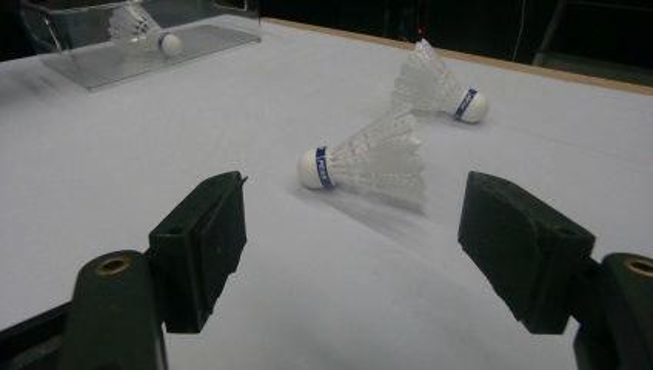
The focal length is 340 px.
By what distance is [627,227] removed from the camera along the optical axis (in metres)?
0.189

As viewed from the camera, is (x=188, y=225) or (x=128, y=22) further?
(x=128, y=22)

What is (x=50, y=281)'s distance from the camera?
0.166 metres

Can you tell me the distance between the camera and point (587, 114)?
0.300 m

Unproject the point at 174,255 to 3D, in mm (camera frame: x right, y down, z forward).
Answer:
(-30, 14, 65)

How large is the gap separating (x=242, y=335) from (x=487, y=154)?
0.209 metres

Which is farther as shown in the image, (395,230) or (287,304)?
(395,230)

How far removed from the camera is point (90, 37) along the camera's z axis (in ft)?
1.093

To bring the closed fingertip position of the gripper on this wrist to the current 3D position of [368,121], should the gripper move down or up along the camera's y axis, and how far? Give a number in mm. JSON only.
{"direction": "up", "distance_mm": 63}

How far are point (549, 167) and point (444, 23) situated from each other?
1662mm

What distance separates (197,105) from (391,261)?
24.7 cm

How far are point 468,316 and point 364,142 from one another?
10.3 centimetres

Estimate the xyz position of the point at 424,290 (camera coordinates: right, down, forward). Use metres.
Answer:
(0.047, 0.050, 0.159)

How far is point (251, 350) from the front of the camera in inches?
5.41

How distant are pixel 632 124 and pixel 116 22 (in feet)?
1.628

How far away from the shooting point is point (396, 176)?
0.623ft

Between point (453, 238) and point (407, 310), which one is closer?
point (407, 310)

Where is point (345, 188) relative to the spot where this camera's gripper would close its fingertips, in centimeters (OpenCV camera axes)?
(0.4, -0.4, 10.9)

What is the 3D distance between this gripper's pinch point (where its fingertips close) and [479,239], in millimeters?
40

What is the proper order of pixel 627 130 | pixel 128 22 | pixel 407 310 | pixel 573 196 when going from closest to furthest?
pixel 407 310, pixel 573 196, pixel 627 130, pixel 128 22

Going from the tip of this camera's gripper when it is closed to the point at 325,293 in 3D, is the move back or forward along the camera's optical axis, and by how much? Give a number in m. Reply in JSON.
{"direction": "forward", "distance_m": 0.046}

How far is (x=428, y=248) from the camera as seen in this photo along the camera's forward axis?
180 millimetres

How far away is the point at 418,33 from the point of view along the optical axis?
5.818 feet

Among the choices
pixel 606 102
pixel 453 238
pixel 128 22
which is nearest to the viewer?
pixel 453 238

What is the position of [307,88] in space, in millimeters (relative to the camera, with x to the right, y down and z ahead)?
(-20, -101, 353)

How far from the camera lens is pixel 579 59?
1319 millimetres

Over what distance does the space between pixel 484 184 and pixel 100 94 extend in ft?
1.276
